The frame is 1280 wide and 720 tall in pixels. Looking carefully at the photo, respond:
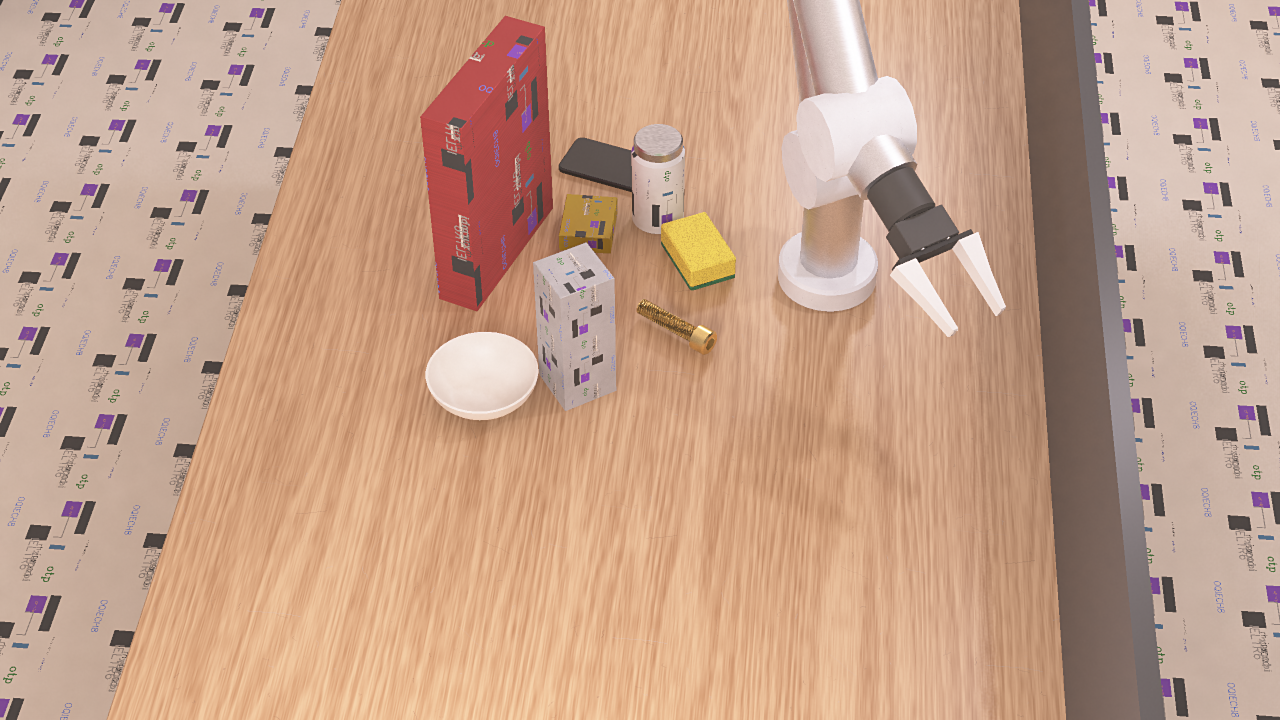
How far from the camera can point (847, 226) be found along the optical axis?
236.5 centimetres

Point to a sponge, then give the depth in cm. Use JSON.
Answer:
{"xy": [698, 251], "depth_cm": 245.7}

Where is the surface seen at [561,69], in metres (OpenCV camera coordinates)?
(-0.108, -0.401, 2.763)

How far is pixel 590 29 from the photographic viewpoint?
2.83 metres

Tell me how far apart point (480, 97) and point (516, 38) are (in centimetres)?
11.5

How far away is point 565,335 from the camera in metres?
2.23

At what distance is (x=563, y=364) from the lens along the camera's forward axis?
2.26m

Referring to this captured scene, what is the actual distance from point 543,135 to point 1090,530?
34.36 inches

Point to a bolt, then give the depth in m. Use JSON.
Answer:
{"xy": [679, 327], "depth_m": 2.385}

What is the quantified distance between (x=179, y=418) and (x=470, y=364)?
1.14 m

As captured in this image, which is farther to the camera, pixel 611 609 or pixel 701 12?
pixel 701 12

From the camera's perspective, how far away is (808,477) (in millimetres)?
2250

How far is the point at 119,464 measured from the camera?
327.2 centimetres

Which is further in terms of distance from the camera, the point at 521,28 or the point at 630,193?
the point at 630,193

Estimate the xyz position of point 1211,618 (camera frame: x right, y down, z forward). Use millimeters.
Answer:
(871, 394, 3051)

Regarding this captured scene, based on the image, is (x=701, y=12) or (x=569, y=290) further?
(x=701, y=12)

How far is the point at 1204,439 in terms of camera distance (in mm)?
3303

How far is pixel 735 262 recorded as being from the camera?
2.45 metres

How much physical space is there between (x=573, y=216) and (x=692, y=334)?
25.5cm
